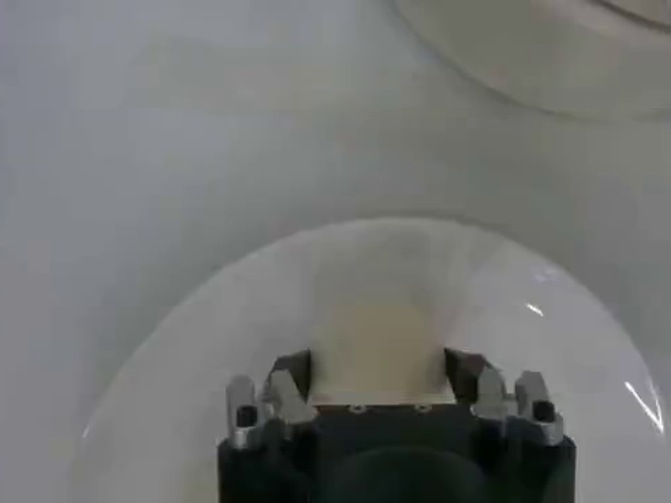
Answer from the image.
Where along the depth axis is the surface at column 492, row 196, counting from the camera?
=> 24.6 cm
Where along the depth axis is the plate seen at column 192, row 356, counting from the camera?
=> 20.8 cm
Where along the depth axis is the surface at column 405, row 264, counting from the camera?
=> 21.7 cm
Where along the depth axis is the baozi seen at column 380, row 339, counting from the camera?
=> 22.0 cm
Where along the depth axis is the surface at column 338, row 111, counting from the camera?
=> 24.2 cm
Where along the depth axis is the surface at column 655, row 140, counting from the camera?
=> 25.8 cm
